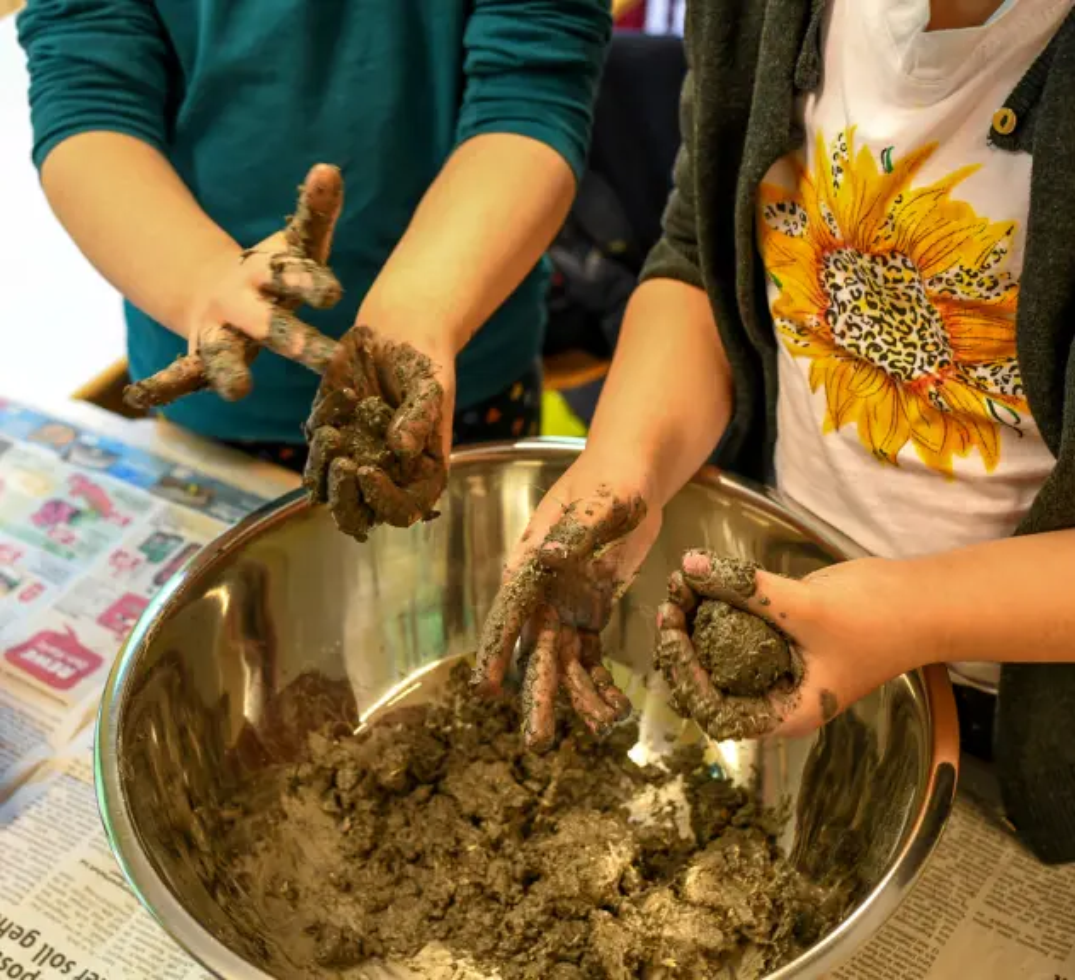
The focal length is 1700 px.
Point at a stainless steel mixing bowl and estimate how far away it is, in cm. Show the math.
Location: (424, 611)
Opposite edges: (118, 666), (948, 706)
Size in the image = sqrt((948 - 118)^2 + (706 - 666)^2) = 831 px
Physical size ≈ 39.0 cm
Depth = focal length * physical size / size in the image = 1700 * 39.0 / 831 = 79.8 cm
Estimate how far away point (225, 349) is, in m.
0.714
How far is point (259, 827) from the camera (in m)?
0.772
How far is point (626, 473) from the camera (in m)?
0.778
